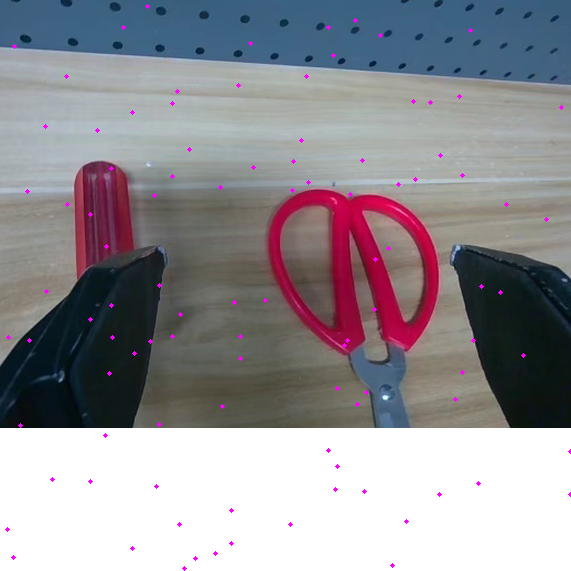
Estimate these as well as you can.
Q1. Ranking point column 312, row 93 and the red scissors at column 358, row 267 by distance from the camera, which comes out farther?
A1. point column 312, row 93

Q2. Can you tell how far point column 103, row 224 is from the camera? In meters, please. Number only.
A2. 0.175

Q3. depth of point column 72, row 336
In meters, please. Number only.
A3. 0.064

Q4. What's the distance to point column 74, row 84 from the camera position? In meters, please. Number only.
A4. 0.236

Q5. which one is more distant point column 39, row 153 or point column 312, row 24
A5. point column 312, row 24

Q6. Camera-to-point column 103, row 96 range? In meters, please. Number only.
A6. 0.235

